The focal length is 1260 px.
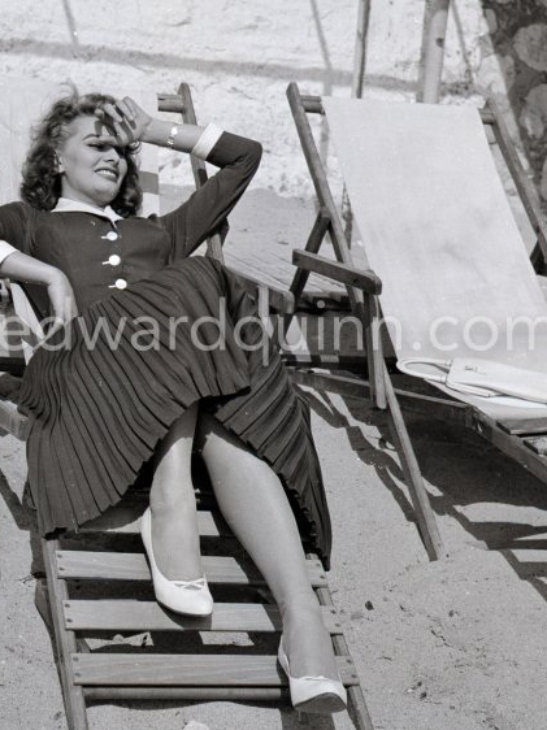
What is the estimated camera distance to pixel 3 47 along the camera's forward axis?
17.4 feet

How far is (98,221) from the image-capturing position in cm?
340

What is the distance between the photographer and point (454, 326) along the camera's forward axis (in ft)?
13.0

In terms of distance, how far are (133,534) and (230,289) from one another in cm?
63

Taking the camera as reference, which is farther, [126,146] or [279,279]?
[279,279]

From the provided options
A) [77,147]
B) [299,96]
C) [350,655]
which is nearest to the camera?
[350,655]

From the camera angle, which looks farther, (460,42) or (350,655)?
(460,42)

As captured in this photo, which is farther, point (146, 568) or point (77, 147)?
point (77, 147)

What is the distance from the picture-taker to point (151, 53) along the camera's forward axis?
5.52 m

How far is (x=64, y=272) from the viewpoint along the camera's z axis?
3.28 m

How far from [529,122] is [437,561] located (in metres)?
3.30

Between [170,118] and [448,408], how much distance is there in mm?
1647

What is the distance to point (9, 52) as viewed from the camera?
17.4 ft

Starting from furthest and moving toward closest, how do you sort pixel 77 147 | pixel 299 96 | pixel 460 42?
pixel 460 42 > pixel 299 96 > pixel 77 147

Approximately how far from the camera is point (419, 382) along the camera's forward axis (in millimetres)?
4554

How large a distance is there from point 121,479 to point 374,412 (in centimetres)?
167

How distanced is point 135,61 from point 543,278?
6.83ft

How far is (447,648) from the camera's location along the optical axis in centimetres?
299

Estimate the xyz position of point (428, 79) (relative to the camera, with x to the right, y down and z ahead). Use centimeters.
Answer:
(66, -122, 540)

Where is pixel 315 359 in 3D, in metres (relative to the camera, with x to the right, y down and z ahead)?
(0.14, -0.02, 4.17)

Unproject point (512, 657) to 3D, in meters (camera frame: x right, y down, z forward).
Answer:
(0.56, 0.68, 2.94)

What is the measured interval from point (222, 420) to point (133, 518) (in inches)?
12.6

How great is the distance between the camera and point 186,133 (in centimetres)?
364
